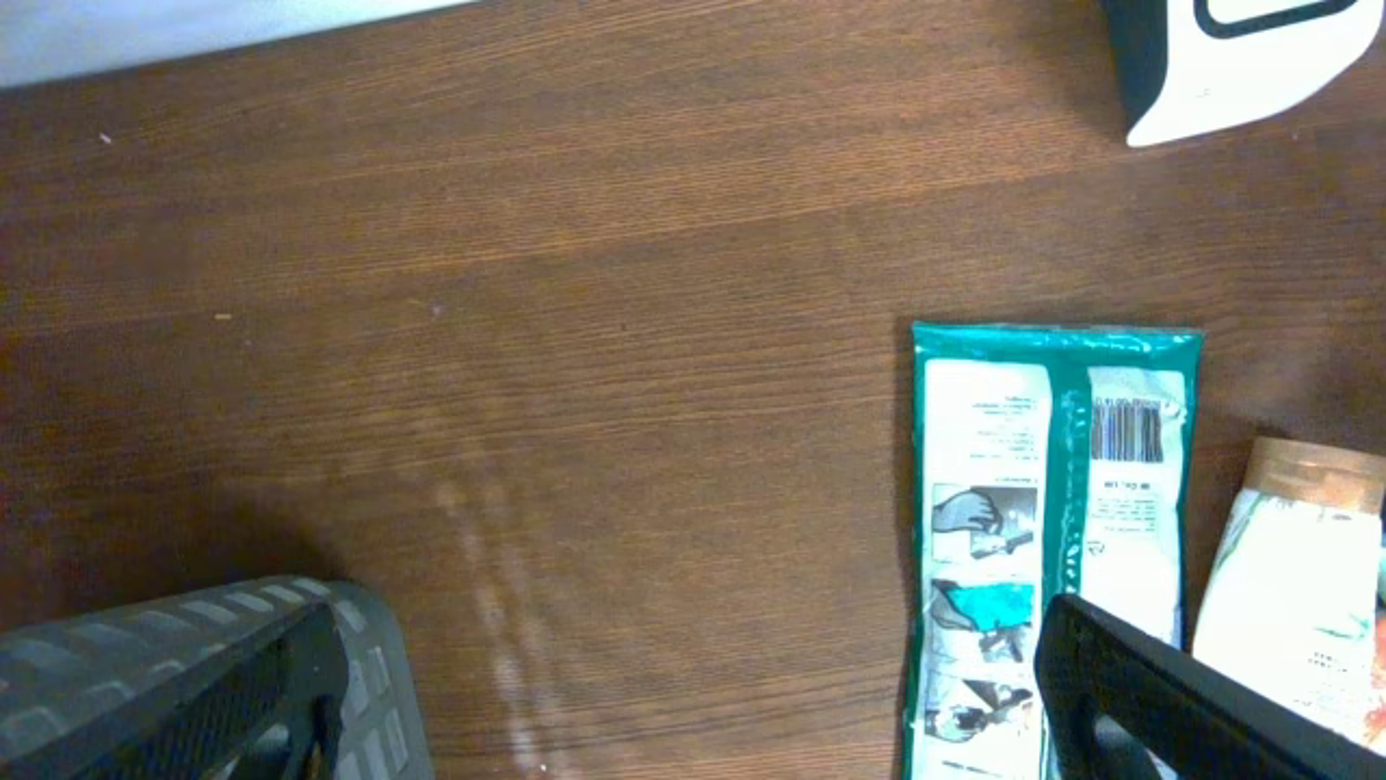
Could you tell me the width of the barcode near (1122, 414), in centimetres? Around 3 centimetres across.
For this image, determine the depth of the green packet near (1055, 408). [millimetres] Estimated at 346 millimetres.
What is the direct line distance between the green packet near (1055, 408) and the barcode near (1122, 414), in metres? Approximately 0.03 metres.
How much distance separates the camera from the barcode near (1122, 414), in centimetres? Maybe 34 centimetres.
